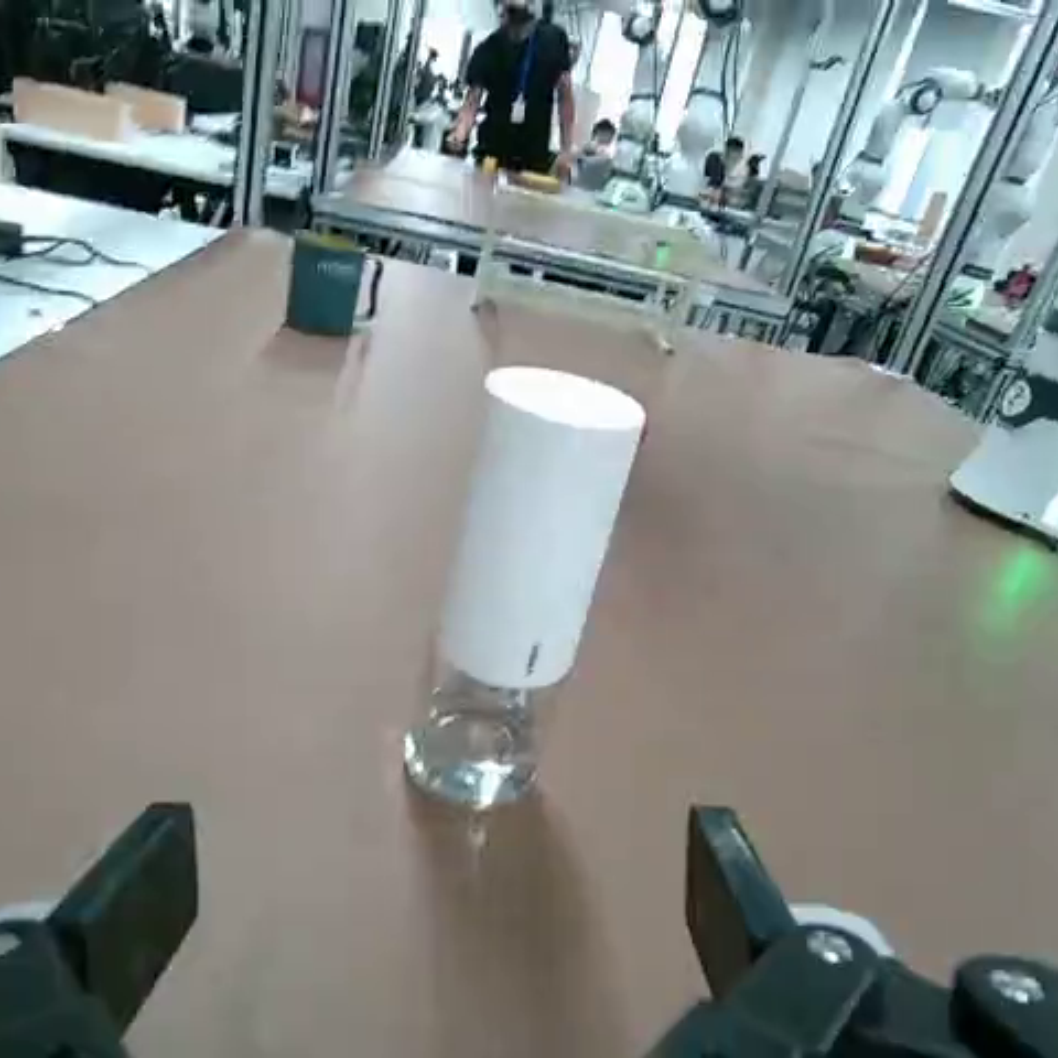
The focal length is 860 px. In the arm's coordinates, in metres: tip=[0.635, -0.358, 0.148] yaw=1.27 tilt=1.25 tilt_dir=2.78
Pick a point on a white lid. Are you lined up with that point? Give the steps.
White lid: at (538, 532)
Spot straight below the gripper: below the image
Gap right in the image ≈ 0.026 m
Gap up in the image ≈ 0.164 m
Image right, in the arm's axes = (cos(yaw), sin(yaw)) = (cos(1.27), sin(1.27)) = (0.296, 0.955)
Image up, in the arm's axes = (-sin(yaw), cos(yaw)) = (-0.955, 0.296)
Move = gap right * image right + gap up * image up = 0.026 * (0.296, 0.955) + 0.164 * (-0.955, 0.296) = (-0.149, 0.073) m
Goal = tip + move = (0.635, -0.358) + (-0.149, 0.073) = (0.486, -0.285) m
Length of the move = sqrt((-0.149)^2 + 0.073^2) = 0.166 m
Lined up (within 0.02 m)? 0.166 >= 0.02, so no
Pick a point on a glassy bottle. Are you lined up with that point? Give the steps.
Glassy bottle: at (474, 746)
Spot straight below the gripper: below the image
Gap right in the image ≈ 0.020 m
Gap up in the image ≈ 0.165 m
Image right, in the arm's axes = (cos(yaw), sin(yaw)) = (cos(1.27), sin(1.27)) = (0.296, 0.955)
Image up, in the arm's axes = (-sin(yaw), cos(yaw)) = (-0.955, 0.296)
Move = gap right * image right + gap up * image up = 0.020 * (0.296, 0.955) + 0.165 * (-0.955, 0.296) = (-0.152, 0.068) m
Goal = tip + move = (0.635, -0.358) + (-0.152, 0.068) = (0.483, -0.290) m
Length of the move = sqrt((-0.152)^2 + 0.068^2) = 0.167 m
Lined up (within 0.02 m)? 0.167 >= 0.02, so no
